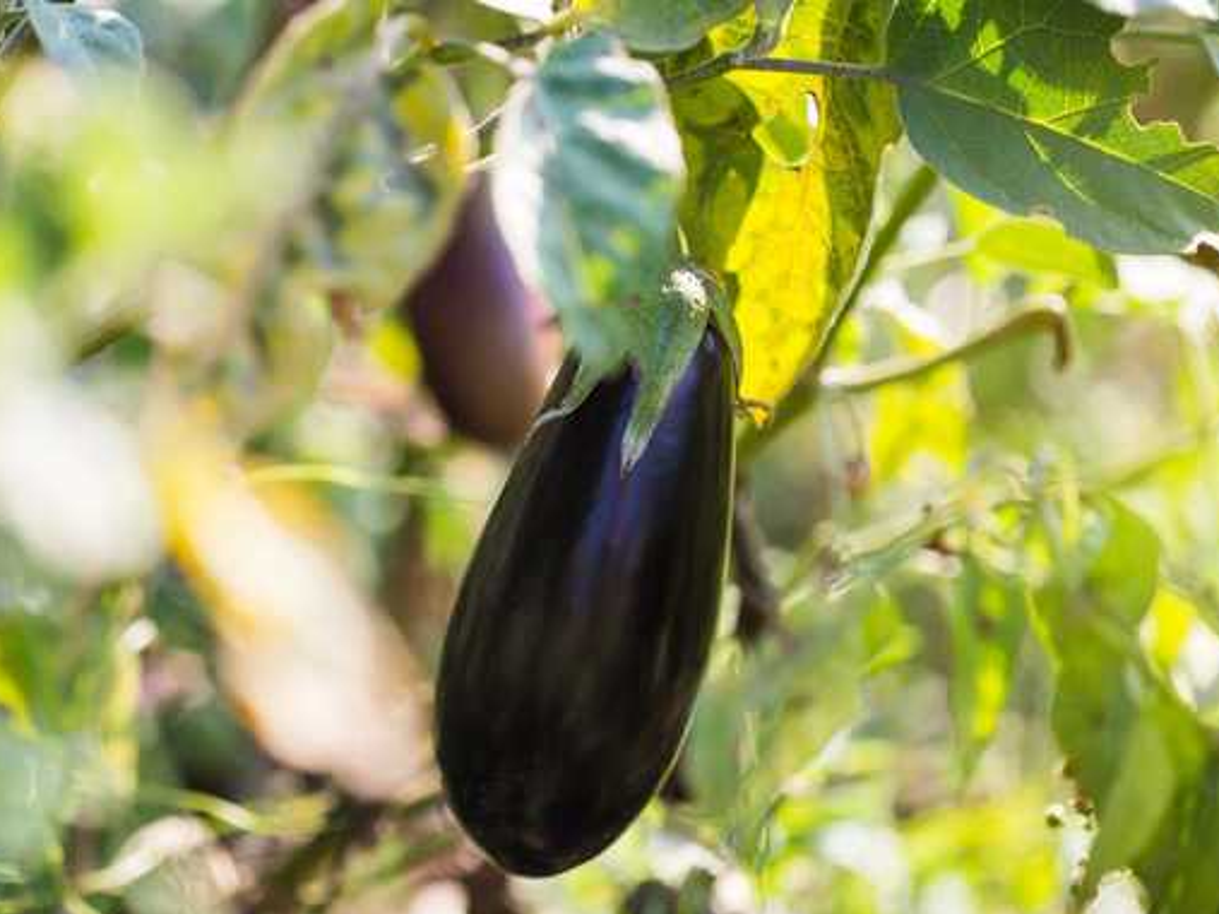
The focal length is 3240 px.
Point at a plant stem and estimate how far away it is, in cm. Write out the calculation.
Position in the image: (842, 316)
Edges: (748, 463), (929, 167)
Size in the image = sqrt((929 - 748)^2 + (463 - 167)^2) = 347 px
Actual size: about 12.8 cm
Depth = focal length * actual size / size in the image = 3240 * 12.8 / 347 = 119.5 cm
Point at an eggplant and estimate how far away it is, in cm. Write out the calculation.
Position in the image: (585, 621)
Edges: (508, 867), (710, 328)
Size in the image = sqrt((710 - 508)^2 + (867 - 328)^2) = 576 px
Actual size: about 16.6 cm
Depth = focal length * actual size / size in the image = 3240 * 16.6 / 576 = 93.4 cm
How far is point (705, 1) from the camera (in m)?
0.826
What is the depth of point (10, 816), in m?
1.081
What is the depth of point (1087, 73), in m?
0.916
